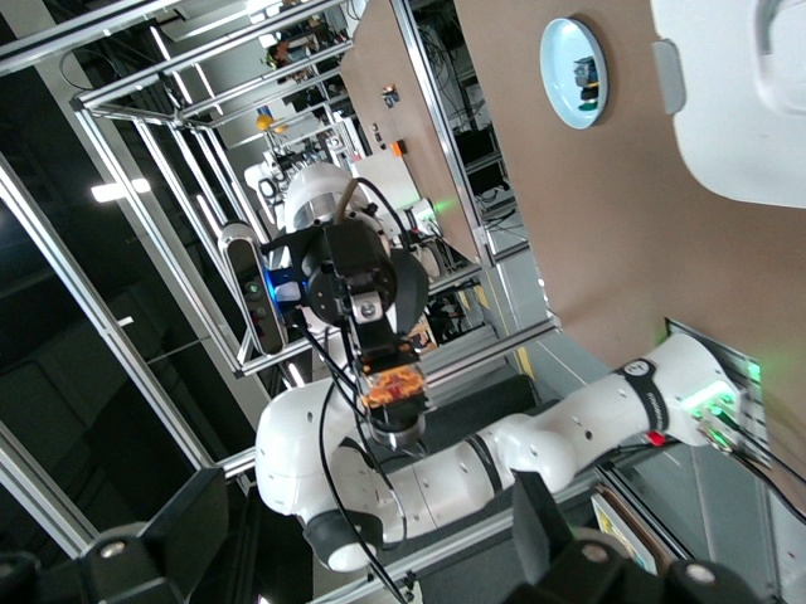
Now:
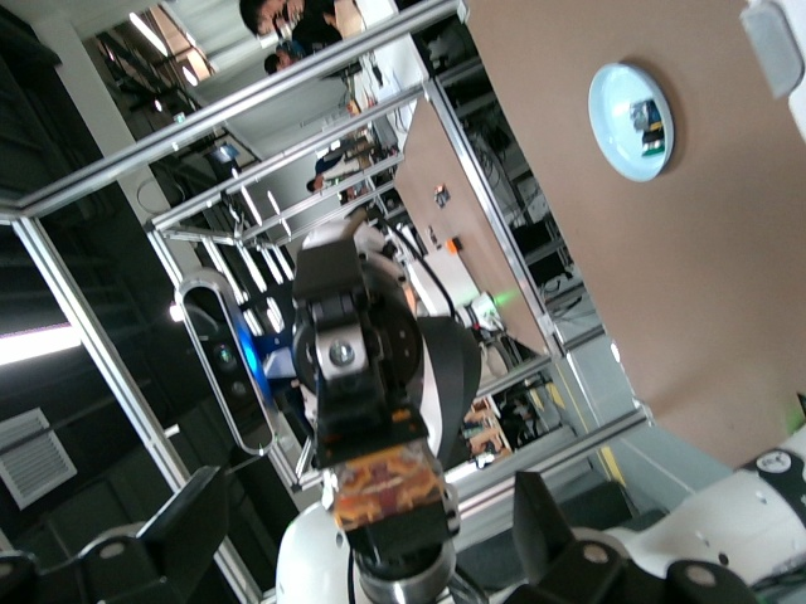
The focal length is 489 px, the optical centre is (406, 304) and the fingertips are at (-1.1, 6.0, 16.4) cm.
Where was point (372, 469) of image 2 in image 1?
[390, 376]
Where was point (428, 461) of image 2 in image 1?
[419, 372]
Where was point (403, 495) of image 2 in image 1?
[404, 389]
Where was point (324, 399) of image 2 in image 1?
[359, 337]
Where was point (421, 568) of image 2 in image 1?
[408, 426]
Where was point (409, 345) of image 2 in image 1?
[389, 287]
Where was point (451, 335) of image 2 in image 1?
[408, 265]
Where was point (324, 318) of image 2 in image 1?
[354, 285]
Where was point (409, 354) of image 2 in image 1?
[389, 293]
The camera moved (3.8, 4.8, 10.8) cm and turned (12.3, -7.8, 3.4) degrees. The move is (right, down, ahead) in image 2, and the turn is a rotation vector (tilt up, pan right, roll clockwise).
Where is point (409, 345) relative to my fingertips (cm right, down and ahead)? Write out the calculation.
Same point in image 1: (389, 287)
Lens distortion: small
Corrected for the turn = (389, 287) rotated by (-12.3, 7.8, -3.4) degrees = (458, 392)
Disparity in x = 458 - 409 = 49 px
Pixels from centre = 458 - 406 = 52 px
Depth = (focal length * move right - pixels from centre * move ahead) / disparity = (489 * 3.8 - 52 * 10.8) / 49 = (1858.2 - 561.6) / 49 = 1296.6 / 49 = 26.5 cm
Right of the camera = (x - centre x) * depth / focal length = (409 - 406) * 26.5 / 489 = 0.2 cm
Down from the camera = (y - centre y) * depth / focal length = (345 - 304) * 26.5 / 489 = 2.2 cm
From the fingertips = (right, down, depth) - fingertips = (0.2, 2.2, 26.5) - (-1.1, 6.0, 16.4) = (1.3, -3.8, 10.1) cm
Would the fingertips close on that exact spot? no
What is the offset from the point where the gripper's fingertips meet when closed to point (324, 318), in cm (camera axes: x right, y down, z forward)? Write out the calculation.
Same point in image 1: (354, 285)
Lens distortion: small
Corrected for the turn = (354, 285) rotated by (-12.3, 7.8, -3.4) degrees = (423, 392)
Disparity in x = 423 - 324 = 99 px
Pixels from centre = 423 - 406 = 17 px
Depth = (focal length * move right - pixels from centre * move ahead) / disparity = (489 * 3.8 - 17 * 10.8) / 99 = (1858.2 - 183.6) / 99 = 1674.6 / 99 = 16.9 cm
Right of the camera = (x - centre x) * depth / focal length = (324 - 406) * 16.9 / 489 = -2.8 cm
Down from the camera = (y - centre y) * depth / focal length = (318 - 304) * 16.9 / 489 = 0.5 cm
From the fingertips = (right, down, depth) - fingertips = (-2.8, 0.5, 16.9) - (-1.1, 6.0, 16.4) = (-1.7, -5.5, 0.5) cm
Would the fingertips close on that exact spot? no
